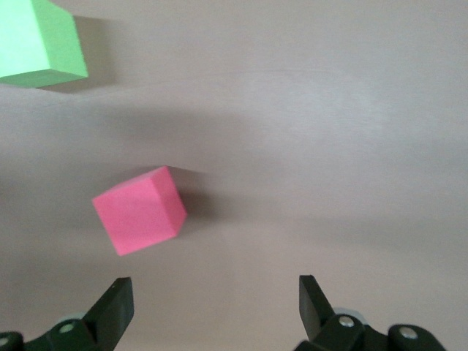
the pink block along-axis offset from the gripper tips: 10 cm
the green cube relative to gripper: 15 cm left; 15 cm up; 9 cm forward
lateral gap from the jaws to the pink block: 7 cm left
